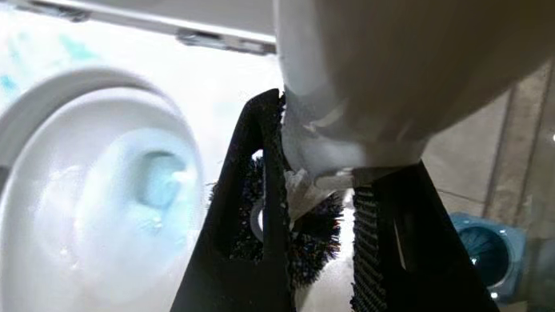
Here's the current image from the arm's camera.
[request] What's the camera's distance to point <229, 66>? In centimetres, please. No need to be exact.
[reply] approx. 53 centimetres
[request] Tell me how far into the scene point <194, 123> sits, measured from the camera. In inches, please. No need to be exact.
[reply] approx. 21 inches
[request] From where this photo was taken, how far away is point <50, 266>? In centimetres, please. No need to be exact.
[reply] approx. 67 centimetres
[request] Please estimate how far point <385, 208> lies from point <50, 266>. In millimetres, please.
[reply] approx. 663 millimetres
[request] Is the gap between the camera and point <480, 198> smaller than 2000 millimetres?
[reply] yes
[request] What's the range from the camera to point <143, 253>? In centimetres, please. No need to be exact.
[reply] approx. 69 centimetres
